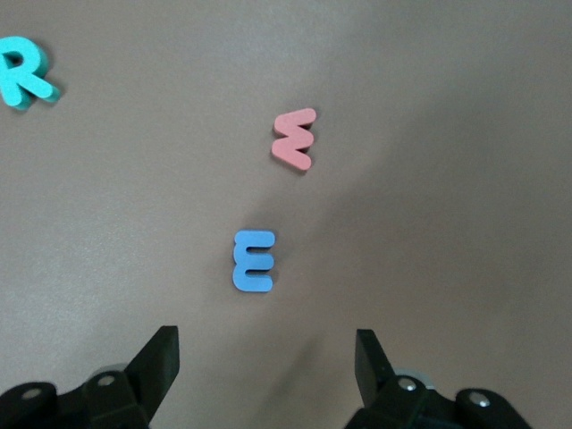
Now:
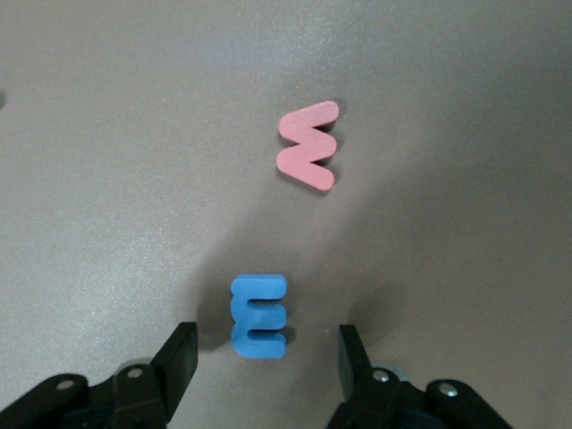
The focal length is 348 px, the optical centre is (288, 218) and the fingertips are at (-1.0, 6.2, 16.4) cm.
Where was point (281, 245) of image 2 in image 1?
[271, 208]
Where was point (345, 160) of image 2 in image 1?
[319, 150]
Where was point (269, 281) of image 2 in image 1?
[262, 235]
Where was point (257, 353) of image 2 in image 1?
[252, 287]
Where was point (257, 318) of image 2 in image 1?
[252, 261]
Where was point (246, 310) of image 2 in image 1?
[244, 255]
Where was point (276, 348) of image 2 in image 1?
[266, 283]
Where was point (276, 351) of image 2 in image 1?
[266, 286]
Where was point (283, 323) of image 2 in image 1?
[272, 264]
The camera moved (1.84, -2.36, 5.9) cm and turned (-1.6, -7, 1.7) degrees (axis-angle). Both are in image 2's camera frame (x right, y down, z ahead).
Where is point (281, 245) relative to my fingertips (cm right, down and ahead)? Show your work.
Match in image 1: (271, 208)
Lens distortion: small
Without the rotation = (271, 208) rotated by (1.6, 7, -1.7) degrees = (313, 198)
Disparity in y = 198 - 245 = -47 px
Pixels from centre = 198 - 218 = -20 px
Depth = (focal length × move down - pixels from centre × move ahead) / disparity = (348 × (-2.36) - (-20) × 5.9) / (-47) = (-821.28 - (-118)) / (-47) = -703.28 / (-47) = 15.0 cm
Right of the camera = (x - centre x) × depth / focal length = (281 - 288) × 15.0 / 348 = -0.3 cm
Down from the camera = (y - centre y) × depth / focal length = (245 - 218) × 15.0 / 348 = 1.2 cm
From the fingertips = (right, down, depth) - fingertips = (-0.3, 1.2, 15.0) - (-1.0, 6.2, 16.4) = (0.7, -5.0, -1.4) cm
Between the fingers? no
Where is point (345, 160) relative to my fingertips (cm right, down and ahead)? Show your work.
Match in image 1: (319, 150)
Lens distortion: small
Without the rotation = (319, 150) rotated by (1.6, 7, -1.7) degrees = (361, 137)
Disparity in y = 137 - 160 = -23 px
Pixels from centre = 137 - 218 = -81 px
Depth = (focal length × move down - pixels from centre × move ahead) / disparity = (348 × (-2.36) - (-81) × 5.9) / (-23) = (-821.28 - (-477.9)) / (-23) = -343.38 / (-23) = 14.9 cm
Right of the camera = (x - centre x) × depth / focal length = (345 - 288) × 14.9 / 348 = 2.4 cm
Down from the camera = (y - centre y) × depth / focal length = (160 - 218) × 14.9 / 348 = -2.5 cm
From the fingertips = (right, down, depth) - fingertips = (2.4, -2.5, 14.9) - (-1.0, 6.2, 16.4) = (3.4, -8.7, -1.5) cm
Between the fingers? no
